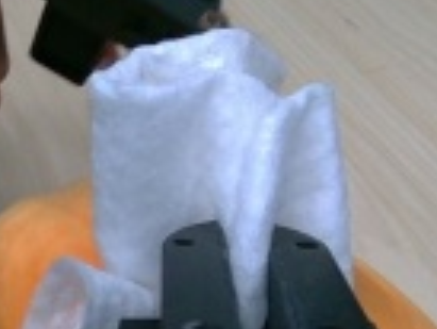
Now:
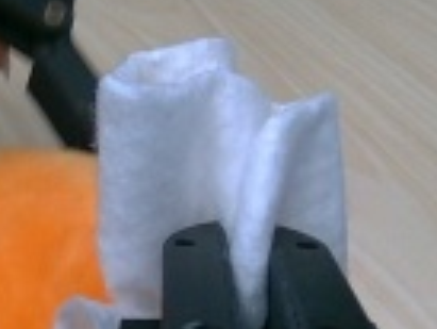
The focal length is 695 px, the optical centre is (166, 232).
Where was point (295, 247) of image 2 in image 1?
on the gripper
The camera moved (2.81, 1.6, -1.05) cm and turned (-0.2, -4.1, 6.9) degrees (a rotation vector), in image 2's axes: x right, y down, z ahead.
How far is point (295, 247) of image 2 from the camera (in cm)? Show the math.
Same point in image 1: it moves with the camera, so can't triangulate
Estimated depth ≈ 9.8 cm
